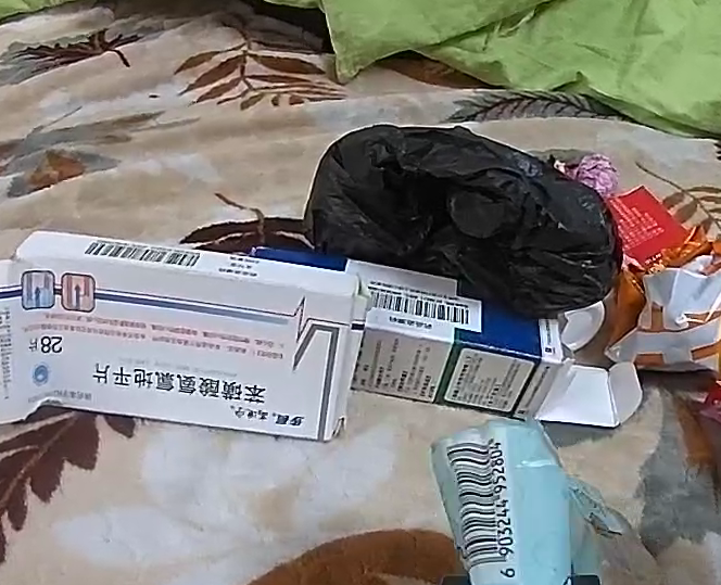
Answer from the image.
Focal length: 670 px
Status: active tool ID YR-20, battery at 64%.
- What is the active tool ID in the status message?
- The active tool ID is YR-20.
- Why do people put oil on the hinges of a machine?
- Oil reduces friction so the hinges move smoothly and wear out more slowly.
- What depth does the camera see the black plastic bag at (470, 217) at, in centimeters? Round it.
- 20 centimetres
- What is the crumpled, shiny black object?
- It is a black plastic bag.
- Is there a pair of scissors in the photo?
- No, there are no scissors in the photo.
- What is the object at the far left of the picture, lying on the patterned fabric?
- A white medicine box
